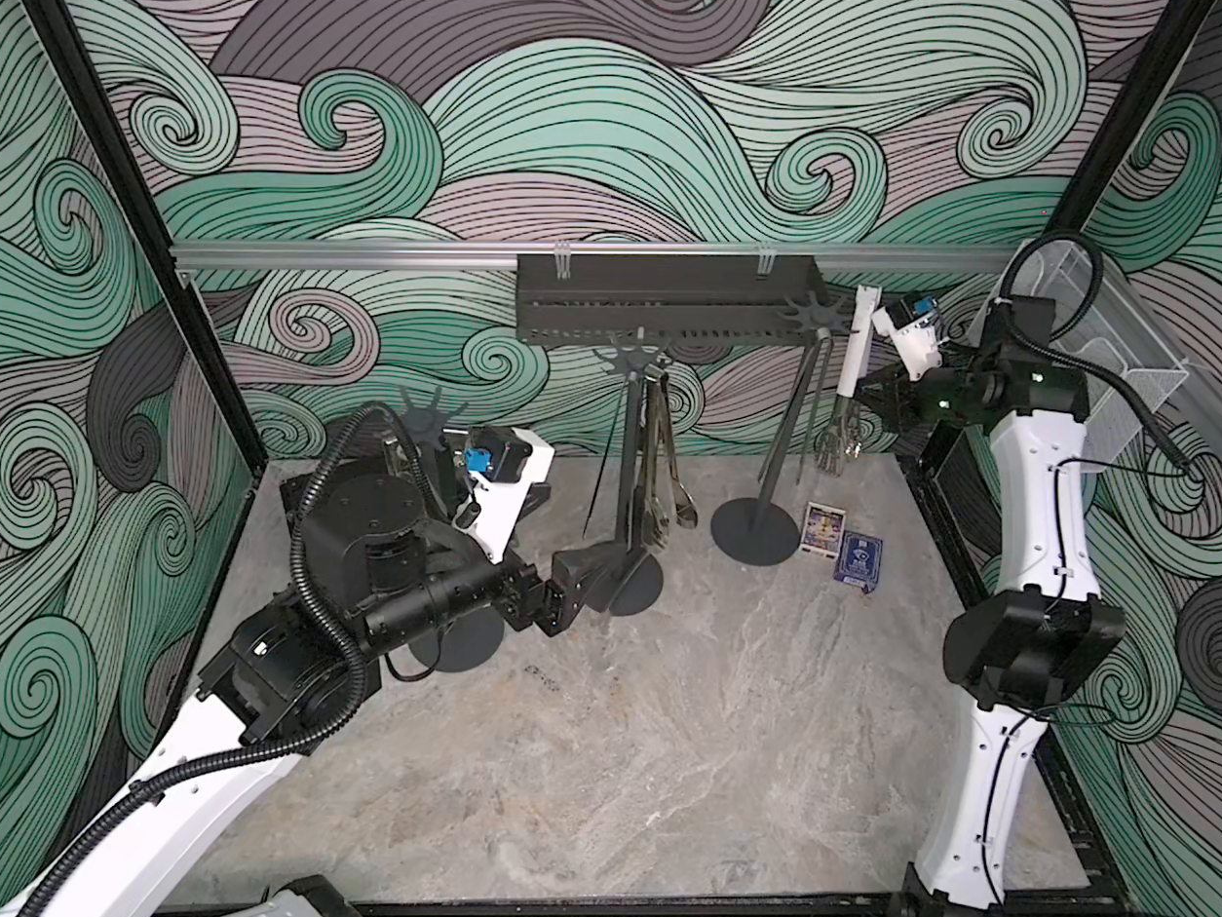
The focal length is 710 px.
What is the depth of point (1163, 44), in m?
0.772
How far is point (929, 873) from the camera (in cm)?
66.3
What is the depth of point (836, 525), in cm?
113.0
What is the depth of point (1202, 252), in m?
0.757
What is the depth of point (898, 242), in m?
0.976
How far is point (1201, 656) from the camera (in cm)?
76.2
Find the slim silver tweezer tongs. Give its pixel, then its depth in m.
(844, 428), 0.877 m
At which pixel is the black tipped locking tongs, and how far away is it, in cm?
(656, 388), 75.2 cm
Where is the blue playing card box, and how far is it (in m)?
(859, 560), 1.077 m
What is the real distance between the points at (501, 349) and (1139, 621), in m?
0.919
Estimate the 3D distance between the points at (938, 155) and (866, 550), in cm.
54.3
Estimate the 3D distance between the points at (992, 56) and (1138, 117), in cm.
19.6
